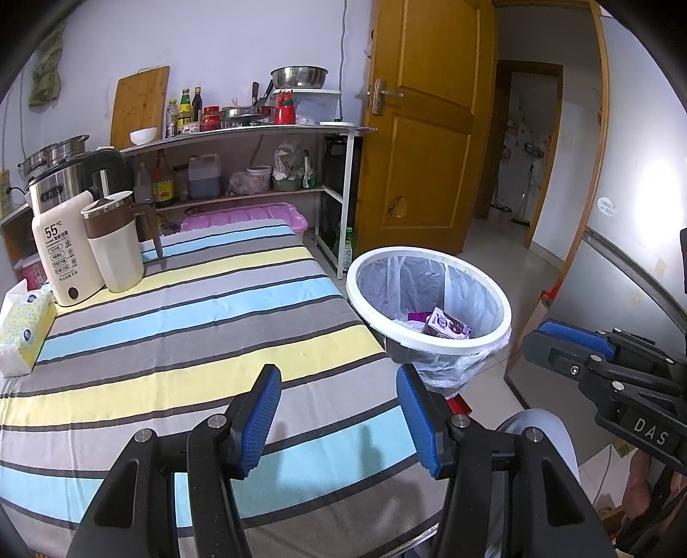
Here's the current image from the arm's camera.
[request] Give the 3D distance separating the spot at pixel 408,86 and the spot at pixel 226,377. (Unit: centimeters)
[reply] 135.2 cm
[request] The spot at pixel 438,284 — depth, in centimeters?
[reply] 46.1 cm
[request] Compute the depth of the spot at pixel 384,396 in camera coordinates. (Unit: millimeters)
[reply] 214 mm
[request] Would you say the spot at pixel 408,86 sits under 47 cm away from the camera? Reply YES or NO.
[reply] NO
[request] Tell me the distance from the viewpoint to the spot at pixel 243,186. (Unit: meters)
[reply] 1.107 m
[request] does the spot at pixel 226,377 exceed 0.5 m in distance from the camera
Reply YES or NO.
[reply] NO
